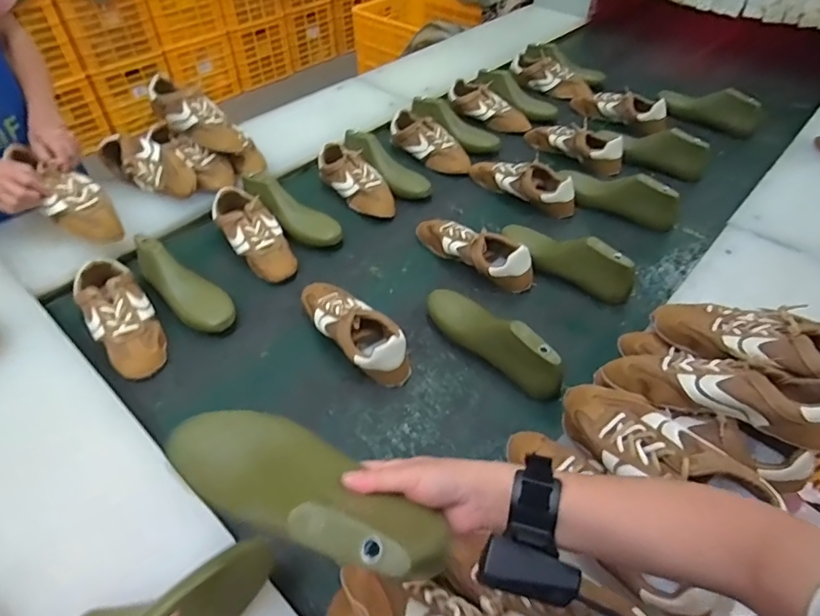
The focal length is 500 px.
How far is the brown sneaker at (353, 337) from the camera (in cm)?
83.5
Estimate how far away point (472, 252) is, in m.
0.94
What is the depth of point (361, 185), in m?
1.09
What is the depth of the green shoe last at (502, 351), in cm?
80.0
